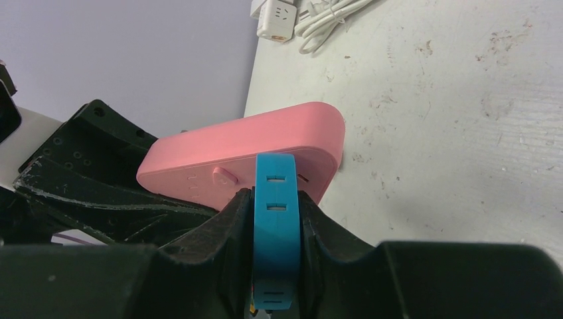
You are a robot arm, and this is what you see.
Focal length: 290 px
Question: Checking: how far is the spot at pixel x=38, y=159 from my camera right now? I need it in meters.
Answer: 0.176 m

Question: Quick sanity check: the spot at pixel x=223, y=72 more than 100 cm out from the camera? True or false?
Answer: False

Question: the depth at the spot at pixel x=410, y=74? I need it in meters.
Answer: 0.288 m

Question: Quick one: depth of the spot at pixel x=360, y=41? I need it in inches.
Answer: 14.3 in

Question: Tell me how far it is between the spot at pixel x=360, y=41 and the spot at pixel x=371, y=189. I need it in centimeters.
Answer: 18.8 cm

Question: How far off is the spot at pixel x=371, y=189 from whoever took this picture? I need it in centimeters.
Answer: 31.9 cm

